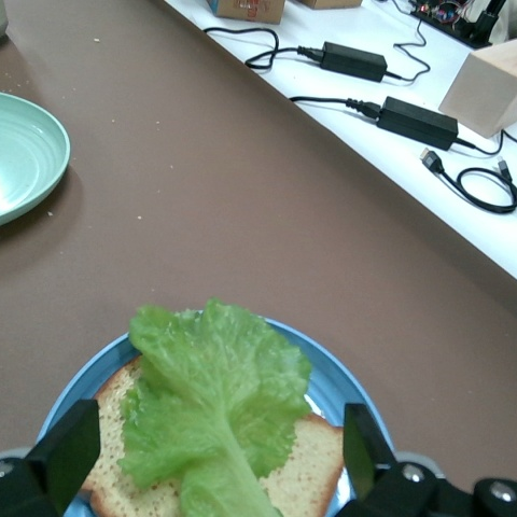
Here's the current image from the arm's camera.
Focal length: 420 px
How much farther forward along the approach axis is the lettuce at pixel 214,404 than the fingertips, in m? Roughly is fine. 0.05 m.
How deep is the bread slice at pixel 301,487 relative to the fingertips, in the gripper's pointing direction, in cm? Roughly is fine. 5 cm.
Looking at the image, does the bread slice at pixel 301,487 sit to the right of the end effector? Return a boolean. True
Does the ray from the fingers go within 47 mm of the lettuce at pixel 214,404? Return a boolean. True
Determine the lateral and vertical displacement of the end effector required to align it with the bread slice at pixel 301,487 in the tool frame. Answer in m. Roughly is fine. Right: 0.04 m, down: 0.07 m.
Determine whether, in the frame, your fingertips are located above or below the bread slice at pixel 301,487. Above.
